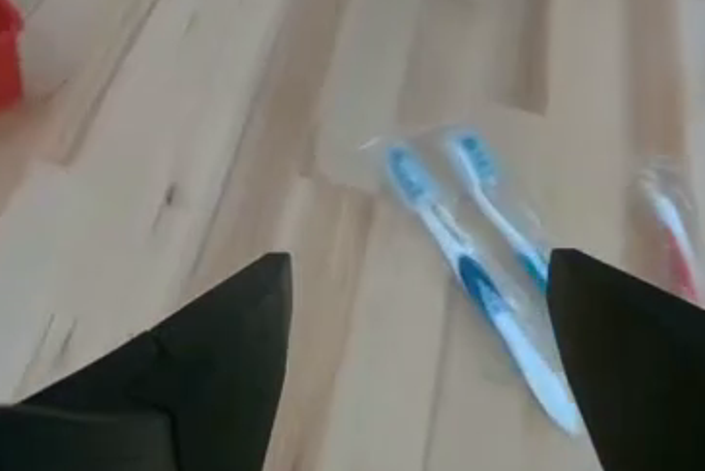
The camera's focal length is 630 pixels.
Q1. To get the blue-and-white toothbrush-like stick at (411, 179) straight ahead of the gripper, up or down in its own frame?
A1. Down.

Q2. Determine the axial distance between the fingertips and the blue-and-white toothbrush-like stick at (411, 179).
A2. 22cm.

